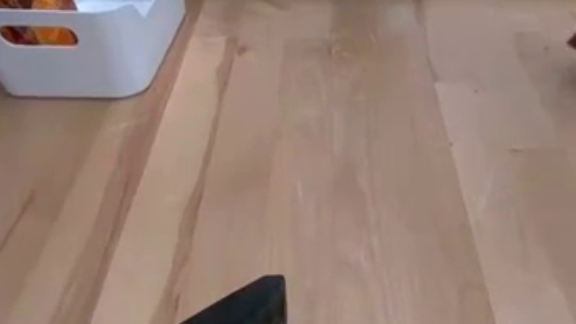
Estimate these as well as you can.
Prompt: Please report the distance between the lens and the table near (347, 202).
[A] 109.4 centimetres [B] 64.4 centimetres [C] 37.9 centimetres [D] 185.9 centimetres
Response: C

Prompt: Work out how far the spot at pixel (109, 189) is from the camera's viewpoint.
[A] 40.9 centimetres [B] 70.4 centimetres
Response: A

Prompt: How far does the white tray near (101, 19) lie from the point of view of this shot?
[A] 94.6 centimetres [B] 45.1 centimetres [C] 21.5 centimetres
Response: B

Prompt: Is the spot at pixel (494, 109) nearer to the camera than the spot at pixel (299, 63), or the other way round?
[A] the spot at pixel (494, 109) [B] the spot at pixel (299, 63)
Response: A

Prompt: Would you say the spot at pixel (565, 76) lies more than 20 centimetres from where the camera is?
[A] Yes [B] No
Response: A

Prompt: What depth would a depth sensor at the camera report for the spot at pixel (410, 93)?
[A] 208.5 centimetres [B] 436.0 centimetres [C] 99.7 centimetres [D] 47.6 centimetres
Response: D

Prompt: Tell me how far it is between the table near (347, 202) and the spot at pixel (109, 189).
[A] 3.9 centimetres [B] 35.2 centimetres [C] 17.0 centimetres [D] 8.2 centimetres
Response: C

